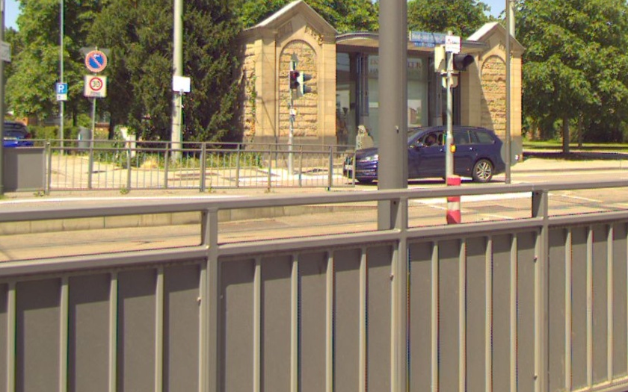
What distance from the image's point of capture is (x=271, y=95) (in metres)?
23.9

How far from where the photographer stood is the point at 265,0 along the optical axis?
1680 inches

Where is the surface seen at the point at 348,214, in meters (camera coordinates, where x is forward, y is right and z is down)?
(11.88, 0.54, 0.28)

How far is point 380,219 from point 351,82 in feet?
53.0

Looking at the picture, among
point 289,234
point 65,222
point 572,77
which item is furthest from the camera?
point 572,77

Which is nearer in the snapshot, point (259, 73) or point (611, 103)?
point (259, 73)

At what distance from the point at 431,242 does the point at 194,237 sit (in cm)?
299

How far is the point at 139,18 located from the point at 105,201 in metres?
15.0

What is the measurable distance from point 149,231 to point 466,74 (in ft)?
68.0

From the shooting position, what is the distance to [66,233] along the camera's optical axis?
32.0ft

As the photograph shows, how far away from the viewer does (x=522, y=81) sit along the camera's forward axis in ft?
103

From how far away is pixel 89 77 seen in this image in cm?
2123

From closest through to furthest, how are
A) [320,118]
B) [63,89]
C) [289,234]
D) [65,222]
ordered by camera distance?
[289,234]
[65,222]
[320,118]
[63,89]

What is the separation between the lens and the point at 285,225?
10.9 metres

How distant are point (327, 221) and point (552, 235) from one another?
3.15m

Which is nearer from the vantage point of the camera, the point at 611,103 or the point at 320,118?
the point at 320,118

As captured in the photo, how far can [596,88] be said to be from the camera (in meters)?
33.1

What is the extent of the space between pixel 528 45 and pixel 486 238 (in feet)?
81.4

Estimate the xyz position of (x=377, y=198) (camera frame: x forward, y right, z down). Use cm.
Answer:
(1346, 114, 4)

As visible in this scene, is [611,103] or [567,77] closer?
[567,77]

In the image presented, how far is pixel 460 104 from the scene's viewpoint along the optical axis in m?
28.6

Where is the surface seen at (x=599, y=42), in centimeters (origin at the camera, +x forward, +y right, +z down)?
(3163, 1240, -640)

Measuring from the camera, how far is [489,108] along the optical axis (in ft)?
96.0
